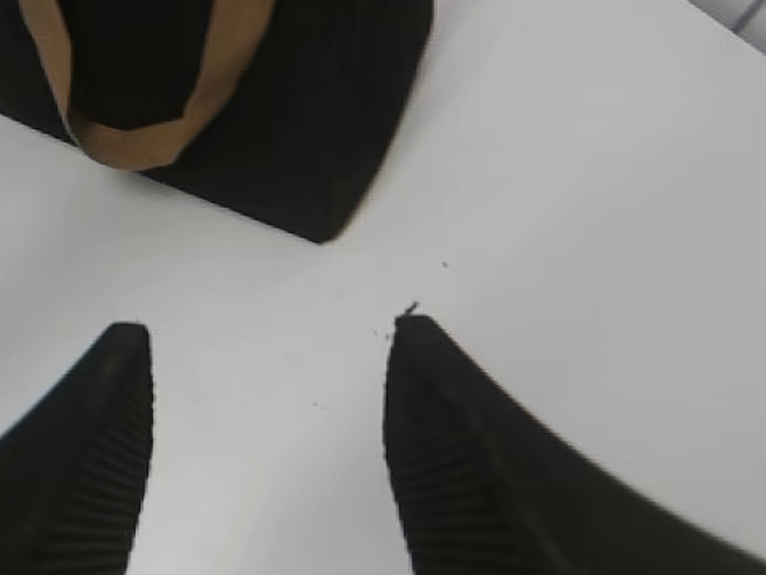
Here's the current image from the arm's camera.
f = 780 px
**how far left or right do the fingers have to go to be in line with the bag near 229,26**
Estimate: 0.6 inches left.

**would 20 inches of forward travel leave the gripper short of the bag near 229,26
True or false?**
False.

